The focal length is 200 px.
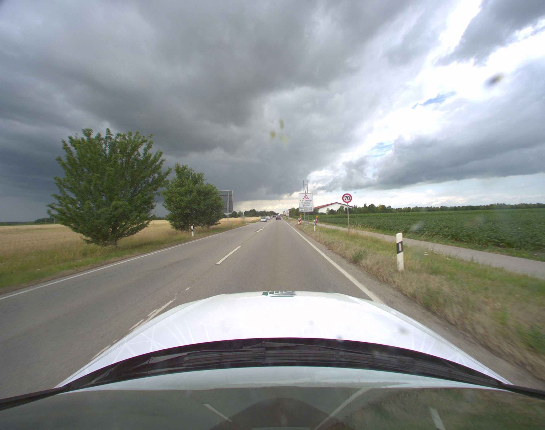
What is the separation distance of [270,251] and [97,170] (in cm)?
955

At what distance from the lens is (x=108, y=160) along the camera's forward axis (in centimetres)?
1081

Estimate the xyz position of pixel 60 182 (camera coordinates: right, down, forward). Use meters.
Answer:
(-10.42, -1.49, 9.85)

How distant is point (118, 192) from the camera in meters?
10.3

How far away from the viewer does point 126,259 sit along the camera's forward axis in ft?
26.9

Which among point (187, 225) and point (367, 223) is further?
point (367, 223)

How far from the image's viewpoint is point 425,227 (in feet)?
45.3

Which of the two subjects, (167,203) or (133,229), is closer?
(133,229)

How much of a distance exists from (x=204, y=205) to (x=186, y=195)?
2.04m

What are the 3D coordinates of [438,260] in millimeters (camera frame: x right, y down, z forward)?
(4523, 1285, 5697)

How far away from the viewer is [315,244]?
10.2m

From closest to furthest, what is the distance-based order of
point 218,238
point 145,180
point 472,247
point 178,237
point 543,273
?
1. point 543,273
2. point 472,247
3. point 145,180
4. point 218,238
5. point 178,237

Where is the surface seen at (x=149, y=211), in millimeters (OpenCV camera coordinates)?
(-8040, -165, 12924)

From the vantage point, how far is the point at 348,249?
741cm

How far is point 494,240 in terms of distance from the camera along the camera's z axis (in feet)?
31.0

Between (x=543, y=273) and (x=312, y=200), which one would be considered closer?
(x=543, y=273)

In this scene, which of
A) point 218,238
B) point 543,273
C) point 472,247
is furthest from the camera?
point 218,238

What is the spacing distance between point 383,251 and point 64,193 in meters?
13.8

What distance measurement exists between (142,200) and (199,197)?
34.5 feet

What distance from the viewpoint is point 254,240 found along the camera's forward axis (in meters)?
12.8

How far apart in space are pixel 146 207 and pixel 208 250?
6.08 m

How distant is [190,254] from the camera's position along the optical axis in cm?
858

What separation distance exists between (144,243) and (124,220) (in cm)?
198
